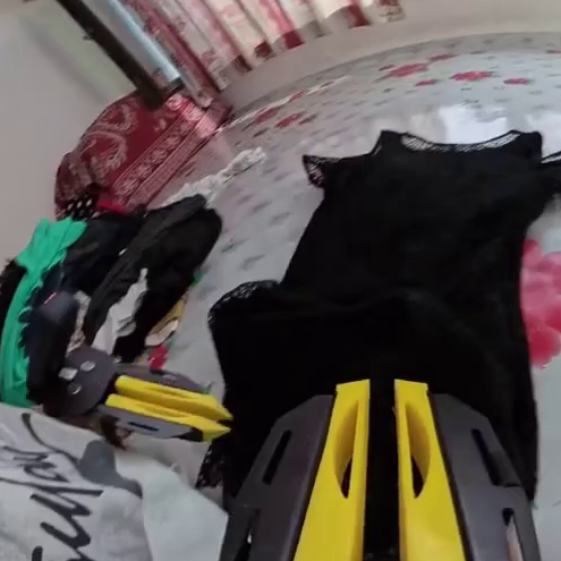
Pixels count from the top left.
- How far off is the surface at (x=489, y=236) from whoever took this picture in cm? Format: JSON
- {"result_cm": 38.4}
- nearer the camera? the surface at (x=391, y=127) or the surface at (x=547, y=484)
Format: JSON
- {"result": "surface at (x=547, y=484)"}
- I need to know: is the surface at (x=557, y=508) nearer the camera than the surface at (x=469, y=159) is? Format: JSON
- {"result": true}
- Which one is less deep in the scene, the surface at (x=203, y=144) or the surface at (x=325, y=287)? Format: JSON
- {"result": "surface at (x=325, y=287)"}
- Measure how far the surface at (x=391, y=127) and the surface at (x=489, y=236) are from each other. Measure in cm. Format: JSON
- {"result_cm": 63.7}
